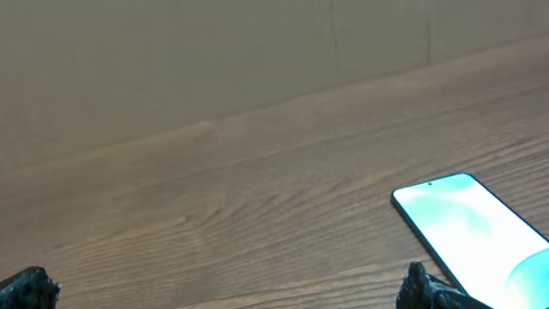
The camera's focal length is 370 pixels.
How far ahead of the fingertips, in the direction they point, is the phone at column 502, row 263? Estimated 13.0 centimeters.
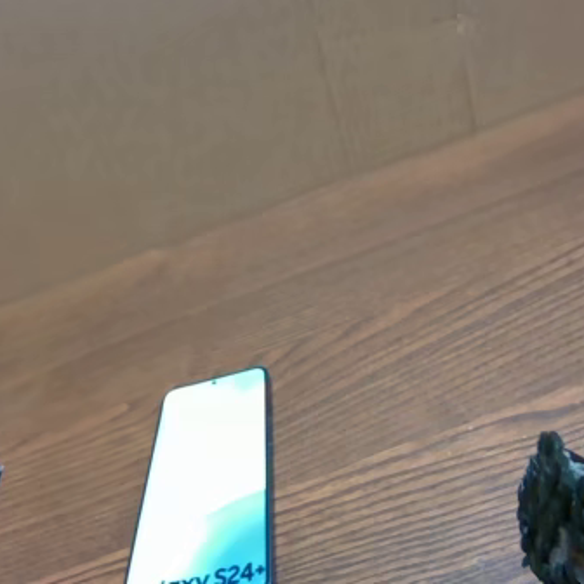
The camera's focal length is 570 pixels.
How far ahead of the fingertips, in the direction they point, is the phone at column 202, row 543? Estimated 12.2 centimeters.
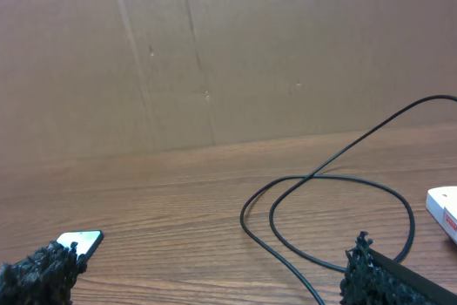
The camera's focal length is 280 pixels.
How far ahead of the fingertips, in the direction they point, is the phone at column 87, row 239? Estimated 25.8 centimeters.
